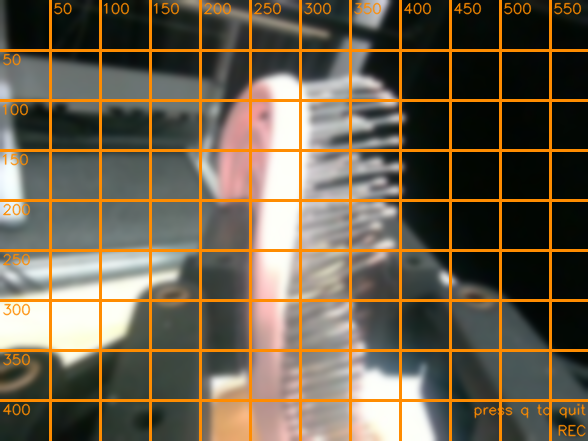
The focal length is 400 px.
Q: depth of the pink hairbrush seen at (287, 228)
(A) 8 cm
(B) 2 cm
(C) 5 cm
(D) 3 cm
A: A
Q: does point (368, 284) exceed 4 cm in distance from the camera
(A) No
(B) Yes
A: B
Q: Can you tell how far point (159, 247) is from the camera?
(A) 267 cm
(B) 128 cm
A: B
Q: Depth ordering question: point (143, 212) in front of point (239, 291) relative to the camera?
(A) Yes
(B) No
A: B
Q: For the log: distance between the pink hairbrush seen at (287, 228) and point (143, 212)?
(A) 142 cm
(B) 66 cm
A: A
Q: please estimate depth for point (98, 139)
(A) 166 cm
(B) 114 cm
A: A
